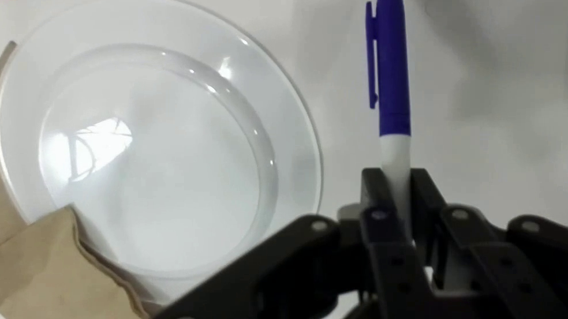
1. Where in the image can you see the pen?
(x=393, y=68)
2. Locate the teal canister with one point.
Can't see any teal canister
